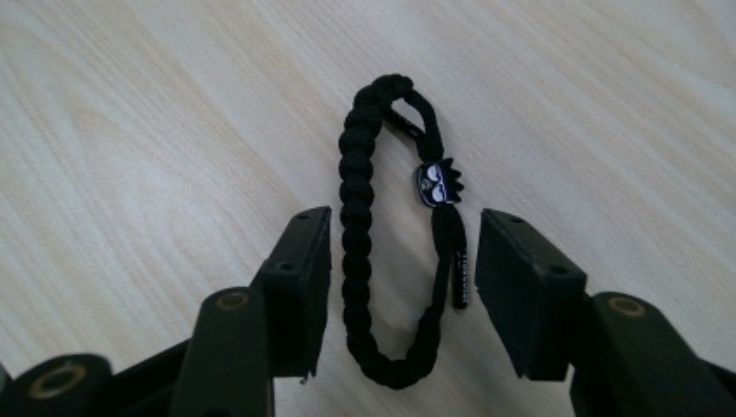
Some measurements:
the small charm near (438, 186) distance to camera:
11 centimetres
